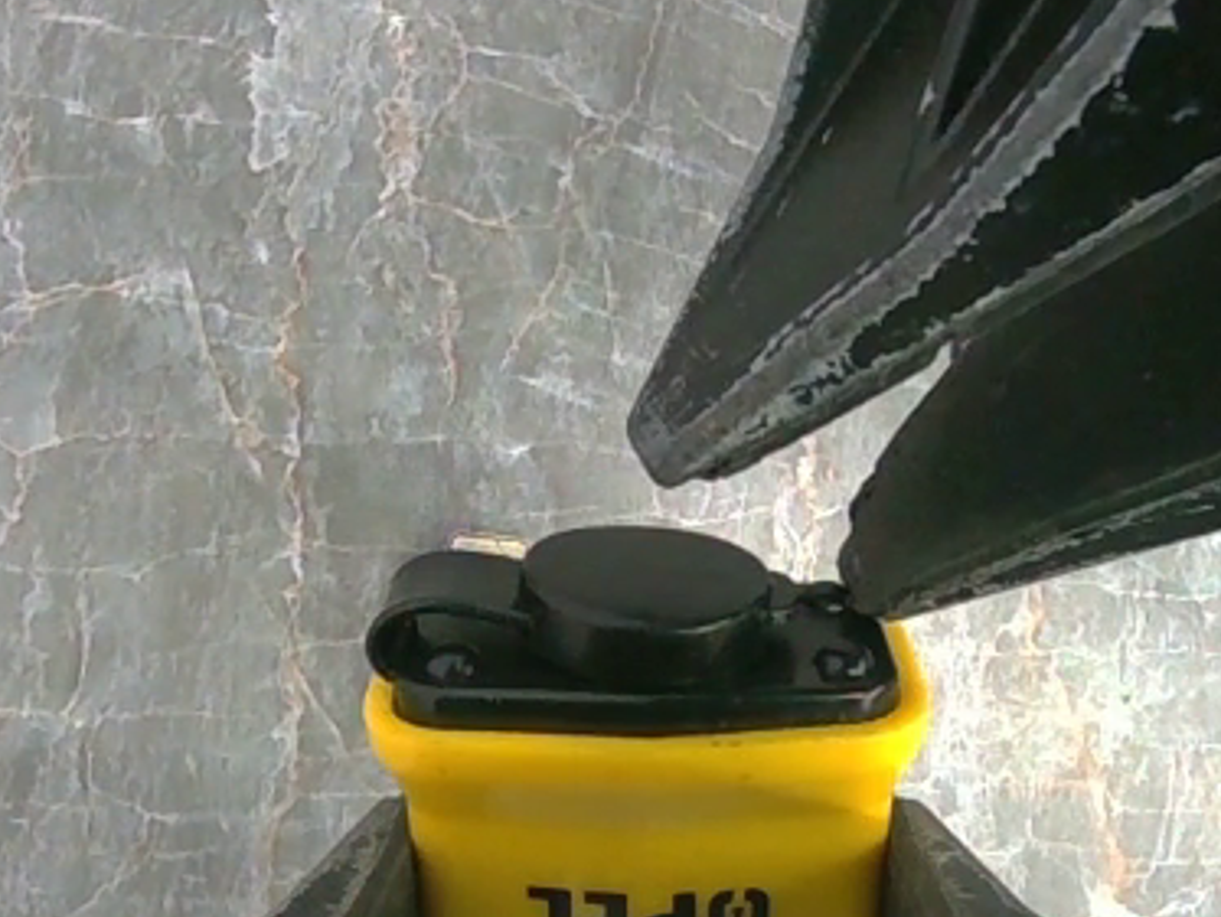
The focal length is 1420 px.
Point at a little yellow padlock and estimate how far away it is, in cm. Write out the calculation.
Position in the image: (648, 709)
Endpoints: (416, 840), (883, 840)
Size in the image = 883 - 416 = 467 px
Real size ≈ 4.1 cm
Depth = focal length * real size / size in the image = 1420 * 4.1 / 467 = 12.5 cm
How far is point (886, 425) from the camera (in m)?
0.258
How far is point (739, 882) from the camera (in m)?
0.126
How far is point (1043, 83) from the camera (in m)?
0.080
